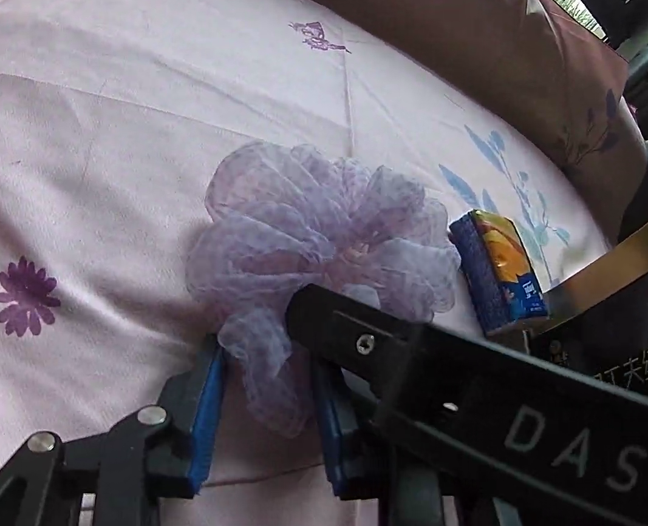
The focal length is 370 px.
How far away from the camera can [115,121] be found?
0.13m

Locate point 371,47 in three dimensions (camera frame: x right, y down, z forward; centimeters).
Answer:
(5.3, -20.9, 31.8)

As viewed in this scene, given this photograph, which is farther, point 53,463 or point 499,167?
point 499,167

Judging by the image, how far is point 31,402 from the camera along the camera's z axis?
0.08 metres

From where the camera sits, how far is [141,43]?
0.16 m

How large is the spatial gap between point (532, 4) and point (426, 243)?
51.4cm

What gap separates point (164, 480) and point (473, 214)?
0.20 m

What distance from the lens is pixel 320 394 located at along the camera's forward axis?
9.3cm

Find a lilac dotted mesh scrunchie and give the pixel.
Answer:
(322, 233)

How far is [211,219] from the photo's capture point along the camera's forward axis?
0.14m

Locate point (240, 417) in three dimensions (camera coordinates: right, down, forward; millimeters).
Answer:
(-26, 50, 110)

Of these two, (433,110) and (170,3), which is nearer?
(170,3)

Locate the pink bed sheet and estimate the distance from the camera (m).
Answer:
[91, 128], 0.126 m

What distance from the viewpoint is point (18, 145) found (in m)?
0.10

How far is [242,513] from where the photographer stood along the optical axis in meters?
0.10

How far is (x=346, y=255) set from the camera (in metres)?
0.13

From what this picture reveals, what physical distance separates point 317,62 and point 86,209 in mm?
201

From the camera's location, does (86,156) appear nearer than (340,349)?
No

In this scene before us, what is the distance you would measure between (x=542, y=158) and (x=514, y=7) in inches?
8.53
